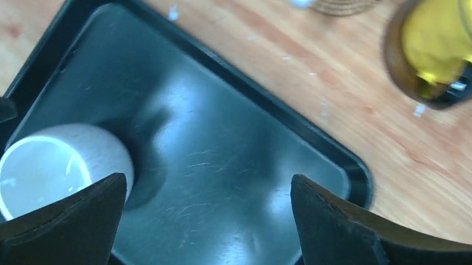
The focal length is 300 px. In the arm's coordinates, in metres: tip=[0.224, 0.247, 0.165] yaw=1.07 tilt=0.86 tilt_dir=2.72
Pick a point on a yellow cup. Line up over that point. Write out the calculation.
Yellow cup: at (437, 39)
Spot straight below the gripper: (228, 160)
Error right in the image: about 0.156 m
Error up in the image: about 0.094 m
Image right, in the arm's axes = (cos(yaw), sin(yaw)) = (cos(1.07), sin(1.07)) = (0.480, 0.877)
Image up, in the arm's axes = (-sin(yaw), cos(yaw)) = (-0.877, 0.480)
Move = error right * image right + error up * image up = 0.156 * (0.480, 0.877) + 0.094 * (-0.877, 0.480) = (-0.008, 0.182) m
New position = tip + move = (0.224, 0.247) + (-0.008, 0.182) = (0.216, 0.429) m
Distance to move = sqrt((-0.008)^2 + 0.182^2) = 0.182 m
Lined up already (within 0.02 m)? 0.182 >= 0.02, so no
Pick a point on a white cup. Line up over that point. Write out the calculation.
White cup: at (58, 167)
Spot straight below the gripper: (228, 160)
Error right in the image: about -0.149 m
Error up in the image: about -0.004 m
Image right, in the arm's axes = (cos(yaw), sin(yaw)) = (cos(1.07), sin(1.07)) = (0.480, 0.877)
Image up, in the arm's axes = (-sin(yaw), cos(yaw)) = (-0.877, 0.480)
Move = error right * image right + error up * image up = -0.149 * (0.480, 0.877) + (-0.004) * (-0.877, 0.480) = (-0.068, -0.133) m
New position = tip + move = (0.224, 0.247) + (-0.068, -0.133) = (0.156, 0.114) m
Distance to move = sqrt((-0.068)^2 + (-0.133)^2) = 0.149 m
Lined up already (within 0.02 m)? 0.149 >= 0.02, so no
